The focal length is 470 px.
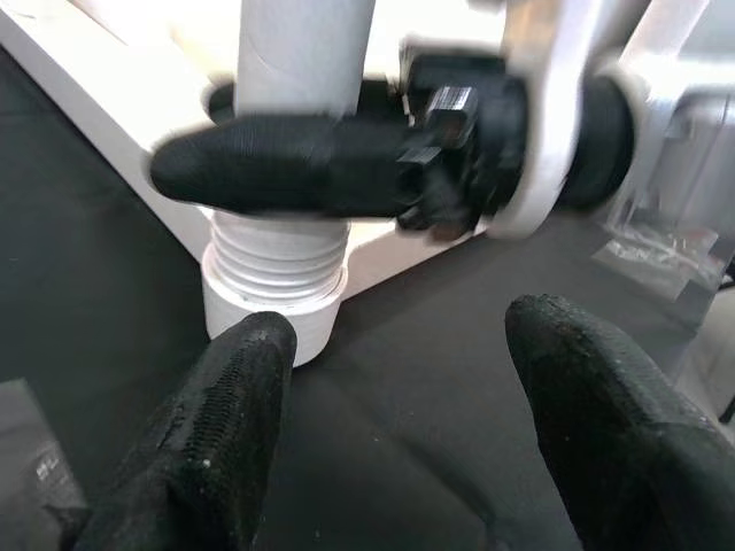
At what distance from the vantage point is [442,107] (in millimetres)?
113

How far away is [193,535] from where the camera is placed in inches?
2.29

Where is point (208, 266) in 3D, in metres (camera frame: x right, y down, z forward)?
(-0.060, -0.005, 0.174)

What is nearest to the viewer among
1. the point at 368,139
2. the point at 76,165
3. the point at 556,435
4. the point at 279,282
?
the point at 556,435

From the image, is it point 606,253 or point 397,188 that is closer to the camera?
point 397,188

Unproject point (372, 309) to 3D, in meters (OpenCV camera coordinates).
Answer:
(0.001, 0.016, 0.244)

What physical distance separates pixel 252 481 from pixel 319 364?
0.465 ft

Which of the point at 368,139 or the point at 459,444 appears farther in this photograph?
the point at 459,444

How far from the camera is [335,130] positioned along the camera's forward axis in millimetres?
111

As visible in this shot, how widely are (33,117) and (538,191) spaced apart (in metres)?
0.330

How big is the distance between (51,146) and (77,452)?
0.209 meters

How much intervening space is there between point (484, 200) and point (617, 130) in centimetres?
3.8

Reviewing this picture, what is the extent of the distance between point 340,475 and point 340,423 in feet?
0.071

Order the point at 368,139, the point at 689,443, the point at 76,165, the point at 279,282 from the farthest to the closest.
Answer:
the point at 76,165, the point at 279,282, the point at 368,139, the point at 689,443

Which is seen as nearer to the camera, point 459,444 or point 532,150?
point 532,150

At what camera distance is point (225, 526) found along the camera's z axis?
61 mm

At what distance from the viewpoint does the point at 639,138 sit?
0.123m

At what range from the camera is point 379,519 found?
0.169 m

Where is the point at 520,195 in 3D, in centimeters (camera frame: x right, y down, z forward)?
(3.8, -2.1, 12.0)

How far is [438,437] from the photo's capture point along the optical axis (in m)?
0.197

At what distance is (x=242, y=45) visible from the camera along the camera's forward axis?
121 millimetres

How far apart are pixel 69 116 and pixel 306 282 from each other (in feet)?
0.772

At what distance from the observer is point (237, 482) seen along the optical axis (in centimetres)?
6.4
